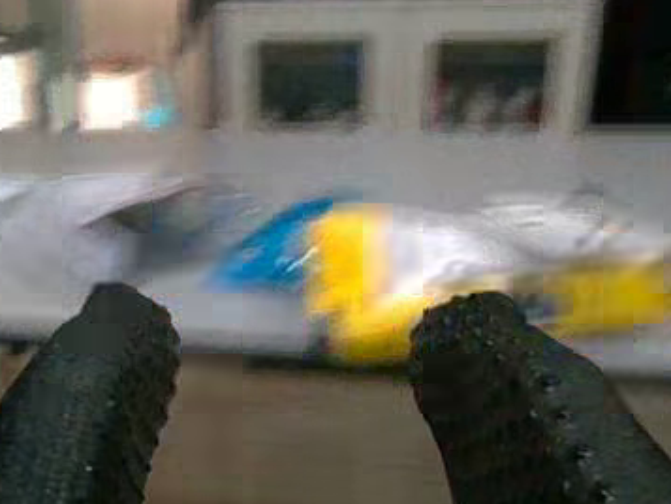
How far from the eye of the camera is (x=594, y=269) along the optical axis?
472 millimetres

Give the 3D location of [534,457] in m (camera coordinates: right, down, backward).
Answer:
(0.019, 0.019, -0.075)

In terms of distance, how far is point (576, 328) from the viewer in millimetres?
476

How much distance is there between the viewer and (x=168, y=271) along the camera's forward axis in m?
0.551

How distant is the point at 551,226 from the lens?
1.681ft

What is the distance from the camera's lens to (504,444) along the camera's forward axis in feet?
0.265

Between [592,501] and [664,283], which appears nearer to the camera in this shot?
[592,501]

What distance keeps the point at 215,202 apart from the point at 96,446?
1.691ft

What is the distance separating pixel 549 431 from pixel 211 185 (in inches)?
21.06

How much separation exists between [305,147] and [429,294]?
53.6 centimetres

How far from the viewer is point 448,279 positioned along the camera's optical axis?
46.9cm

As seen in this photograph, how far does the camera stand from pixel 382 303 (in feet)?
1.480

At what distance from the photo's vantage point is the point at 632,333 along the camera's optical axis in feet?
1.575

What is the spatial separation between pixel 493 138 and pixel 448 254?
553 mm

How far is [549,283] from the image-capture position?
18.54 inches

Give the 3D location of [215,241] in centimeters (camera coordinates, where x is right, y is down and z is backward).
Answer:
(-9.6, -0.8, -59.3)

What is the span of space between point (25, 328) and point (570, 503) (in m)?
0.464

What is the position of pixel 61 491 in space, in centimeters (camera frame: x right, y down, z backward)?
(-2.2, 1.9, -5.8)

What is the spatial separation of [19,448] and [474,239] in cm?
47.4
